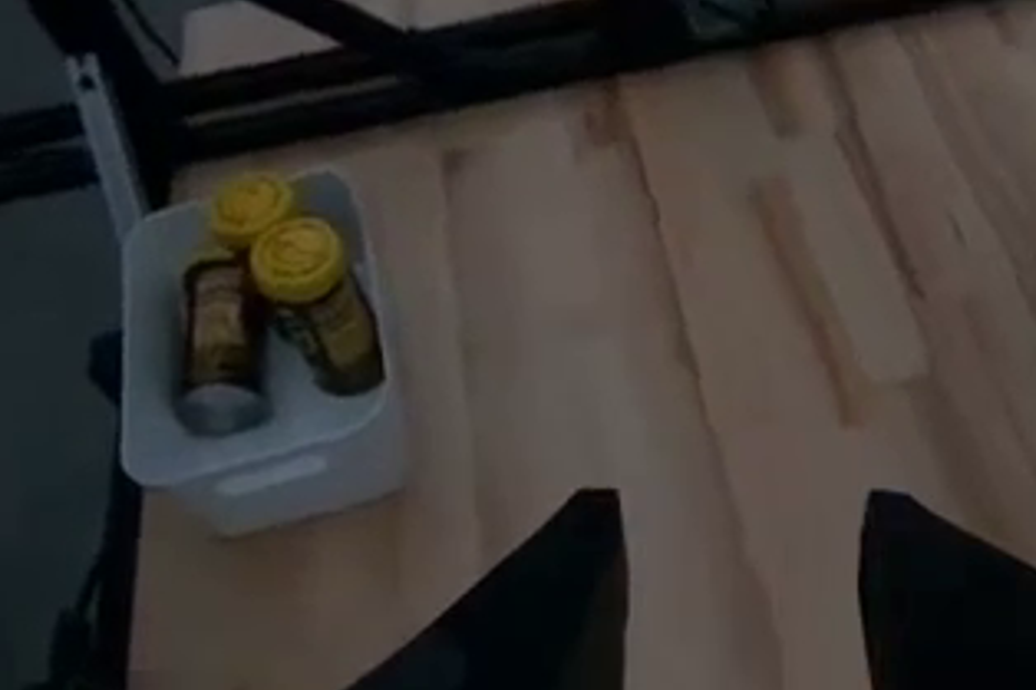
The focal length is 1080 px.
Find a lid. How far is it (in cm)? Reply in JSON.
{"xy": [298, 255], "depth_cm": 57.2}
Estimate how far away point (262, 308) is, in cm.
66.1
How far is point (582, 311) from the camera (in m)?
0.68
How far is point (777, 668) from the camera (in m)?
0.54
